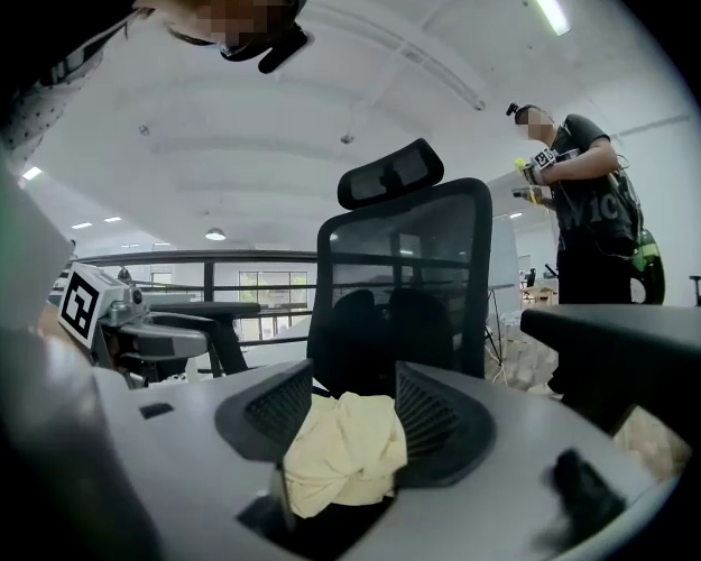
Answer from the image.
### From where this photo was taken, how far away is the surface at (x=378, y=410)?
about 0.281 m

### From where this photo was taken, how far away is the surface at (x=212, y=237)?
about 3.450 m

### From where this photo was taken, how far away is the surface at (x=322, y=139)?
about 2.754 m

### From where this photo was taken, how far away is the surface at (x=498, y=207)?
about 2.489 m

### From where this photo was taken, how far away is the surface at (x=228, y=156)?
about 2.665 m

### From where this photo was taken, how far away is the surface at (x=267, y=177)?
about 3.616 m

